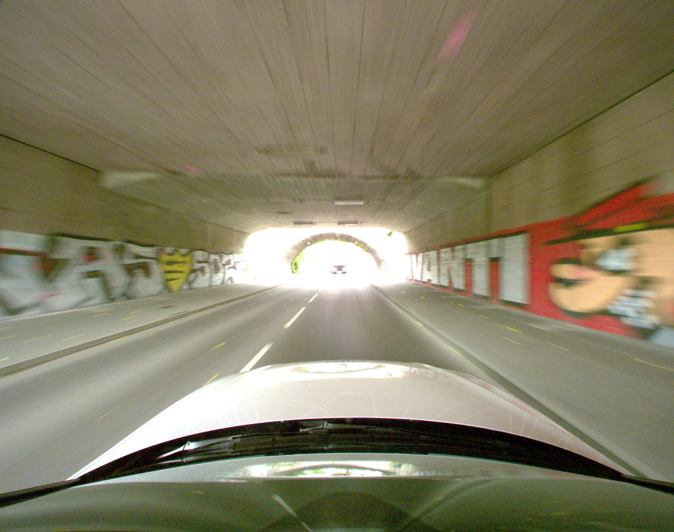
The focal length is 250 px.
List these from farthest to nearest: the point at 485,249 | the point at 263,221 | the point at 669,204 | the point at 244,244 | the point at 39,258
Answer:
the point at 244,244
the point at 263,221
the point at 485,249
the point at 39,258
the point at 669,204

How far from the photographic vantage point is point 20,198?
6614 mm

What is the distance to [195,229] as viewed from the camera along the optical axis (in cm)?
1445

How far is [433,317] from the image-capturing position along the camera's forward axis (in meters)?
6.82

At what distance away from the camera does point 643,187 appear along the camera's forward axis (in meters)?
4.66

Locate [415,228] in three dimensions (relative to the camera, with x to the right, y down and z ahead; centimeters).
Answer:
(573, -273, 1964)

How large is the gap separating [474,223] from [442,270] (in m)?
3.97

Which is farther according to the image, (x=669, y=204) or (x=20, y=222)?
(x=20, y=222)

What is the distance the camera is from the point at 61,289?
762 centimetres

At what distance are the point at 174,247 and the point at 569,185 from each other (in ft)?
50.4

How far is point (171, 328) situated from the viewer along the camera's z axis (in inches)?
246

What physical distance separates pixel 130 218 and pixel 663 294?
1526 centimetres

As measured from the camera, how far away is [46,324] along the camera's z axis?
6042 mm

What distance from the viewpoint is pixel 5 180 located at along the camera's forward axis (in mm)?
6339

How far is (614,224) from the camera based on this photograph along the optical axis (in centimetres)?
512

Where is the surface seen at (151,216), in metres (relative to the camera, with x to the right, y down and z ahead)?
(-8.39, -2.10, 11.15)

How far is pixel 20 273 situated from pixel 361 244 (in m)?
31.6

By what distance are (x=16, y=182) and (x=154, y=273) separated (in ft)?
17.8

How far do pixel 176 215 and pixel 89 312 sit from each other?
6.59 meters

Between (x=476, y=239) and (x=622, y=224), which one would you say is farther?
(x=476, y=239)

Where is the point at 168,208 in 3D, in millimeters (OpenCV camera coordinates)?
(-8338, -2668, 12162)

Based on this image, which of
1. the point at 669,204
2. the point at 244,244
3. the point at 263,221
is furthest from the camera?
the point at 244,244

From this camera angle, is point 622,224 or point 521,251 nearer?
point 622,224
